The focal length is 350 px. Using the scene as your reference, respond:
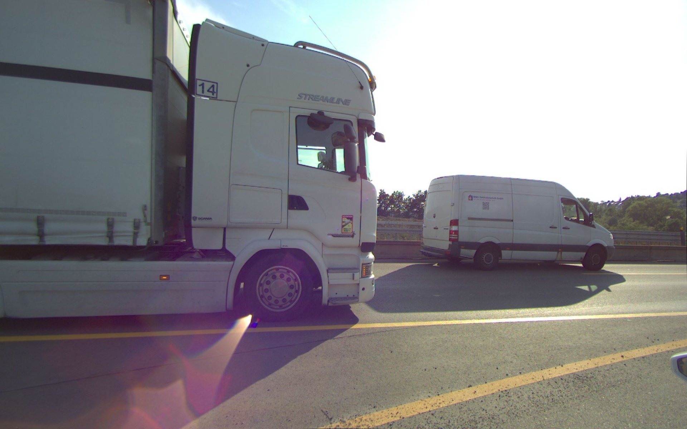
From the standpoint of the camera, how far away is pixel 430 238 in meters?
9.62

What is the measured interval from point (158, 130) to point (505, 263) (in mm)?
10028

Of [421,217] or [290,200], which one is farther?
[421,217]

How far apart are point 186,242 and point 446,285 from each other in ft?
17.0

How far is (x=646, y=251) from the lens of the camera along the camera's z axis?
46.4 ft

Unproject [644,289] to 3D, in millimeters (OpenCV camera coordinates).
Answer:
(6301, 1475, 7447)

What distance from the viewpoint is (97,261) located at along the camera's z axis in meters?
4.13

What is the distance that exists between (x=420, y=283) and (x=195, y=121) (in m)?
5.27

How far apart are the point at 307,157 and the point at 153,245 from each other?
294 centimetres

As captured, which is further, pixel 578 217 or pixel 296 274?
pixel 578 217

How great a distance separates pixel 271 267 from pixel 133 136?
7.38ft

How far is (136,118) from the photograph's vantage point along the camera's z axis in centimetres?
427

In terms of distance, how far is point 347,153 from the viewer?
4896mm

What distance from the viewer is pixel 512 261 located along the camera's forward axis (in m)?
11.6

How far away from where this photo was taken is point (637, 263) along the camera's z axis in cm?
1209

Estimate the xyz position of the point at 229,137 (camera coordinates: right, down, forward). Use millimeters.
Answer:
(-1495, -978, 4505)

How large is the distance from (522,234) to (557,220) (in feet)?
4.17

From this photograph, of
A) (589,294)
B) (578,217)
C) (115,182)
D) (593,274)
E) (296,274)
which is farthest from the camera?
(578,217)

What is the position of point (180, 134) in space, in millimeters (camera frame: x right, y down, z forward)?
(-2043, -985, 4350)

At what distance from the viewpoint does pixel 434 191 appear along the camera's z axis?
9.64 m

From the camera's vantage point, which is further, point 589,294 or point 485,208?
point 485,208

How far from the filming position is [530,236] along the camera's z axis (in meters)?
10.1

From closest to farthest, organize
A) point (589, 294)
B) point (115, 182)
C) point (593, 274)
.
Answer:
point (115, 182) < point (589, 294) < point (593, 274)
